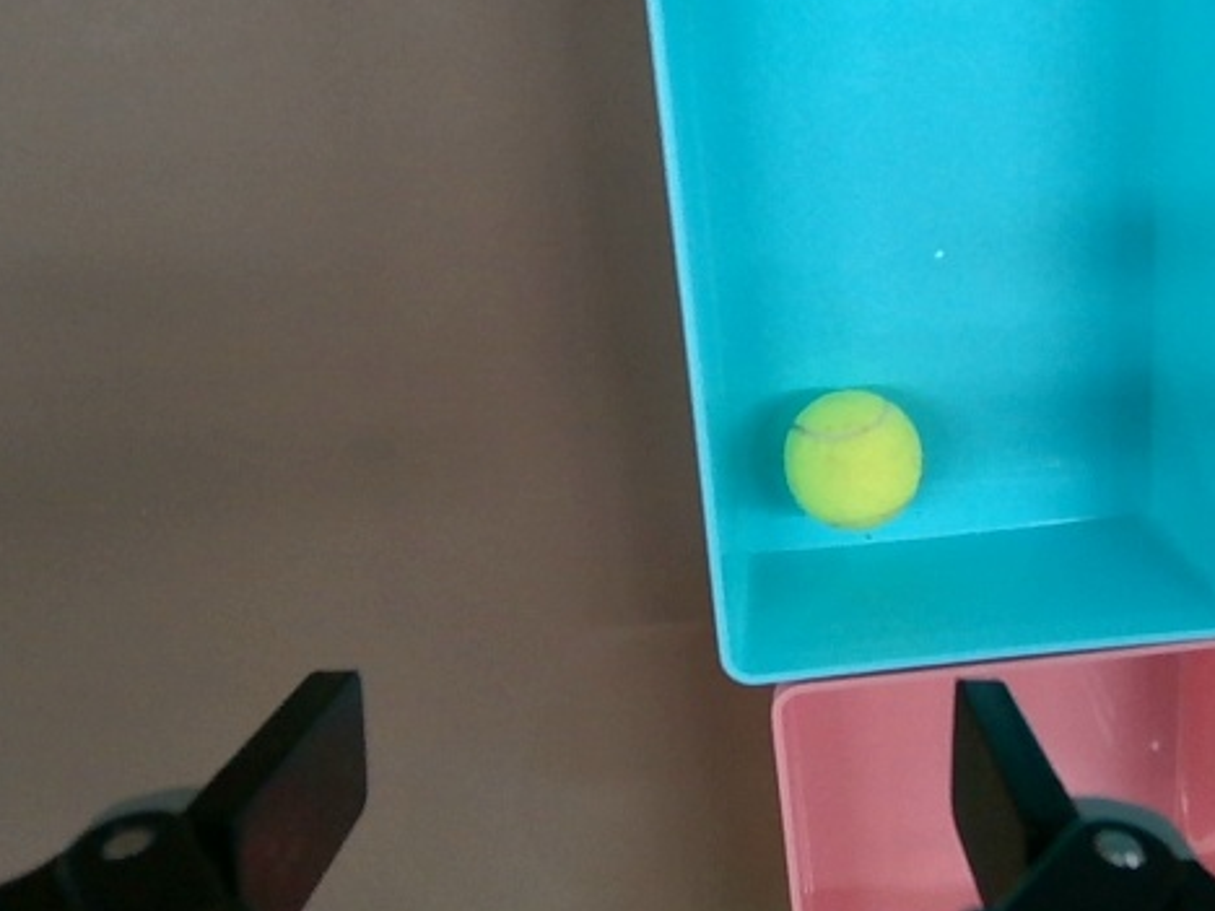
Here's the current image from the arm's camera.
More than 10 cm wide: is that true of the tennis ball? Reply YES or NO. NO
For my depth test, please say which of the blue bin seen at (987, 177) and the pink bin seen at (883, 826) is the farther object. The pink bin lies farther out.
